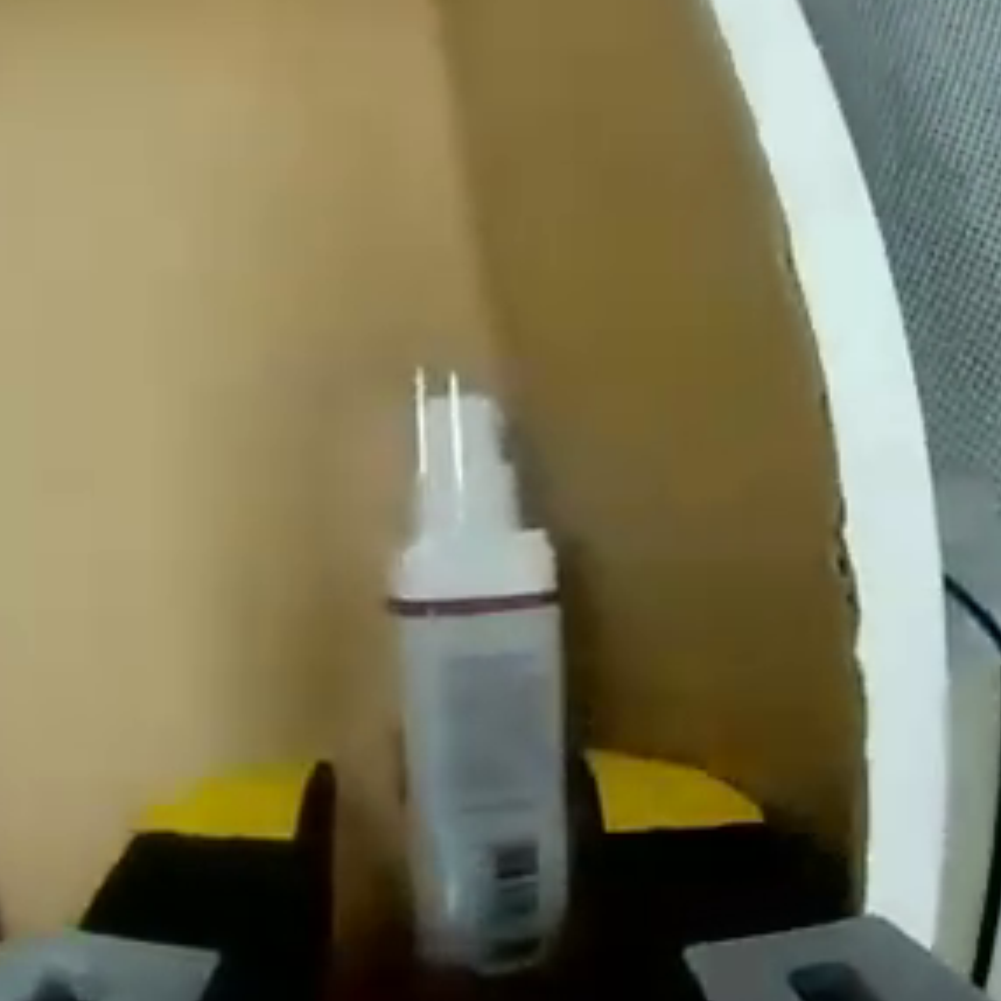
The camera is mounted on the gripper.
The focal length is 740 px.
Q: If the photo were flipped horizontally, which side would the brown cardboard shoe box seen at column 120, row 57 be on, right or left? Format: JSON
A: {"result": "right"}
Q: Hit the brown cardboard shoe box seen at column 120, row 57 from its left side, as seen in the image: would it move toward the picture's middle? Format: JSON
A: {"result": "yes"}
